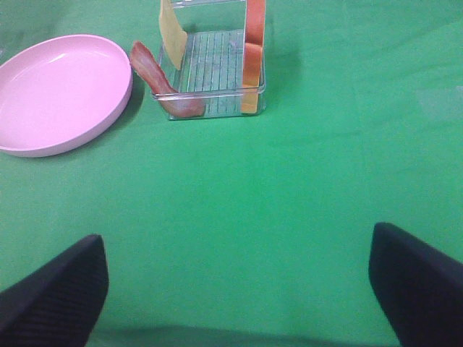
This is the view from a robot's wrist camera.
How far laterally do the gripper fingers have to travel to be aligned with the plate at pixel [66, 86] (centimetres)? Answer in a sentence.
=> The lateral shift required before the jaws line up with the plate is 21.1 cm to the left.
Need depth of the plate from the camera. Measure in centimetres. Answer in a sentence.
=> The plate lies at roughly 48.6 cm from the camera.
